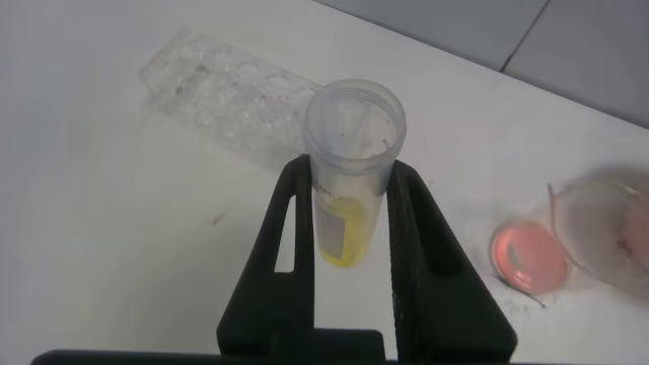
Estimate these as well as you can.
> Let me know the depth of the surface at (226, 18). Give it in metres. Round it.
About 0.49 m
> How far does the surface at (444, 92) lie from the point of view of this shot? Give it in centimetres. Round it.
About 41 cm
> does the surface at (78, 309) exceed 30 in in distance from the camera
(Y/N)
N
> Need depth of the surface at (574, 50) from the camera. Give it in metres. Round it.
About 0.35 m
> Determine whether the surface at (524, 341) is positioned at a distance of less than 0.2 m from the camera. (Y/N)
N
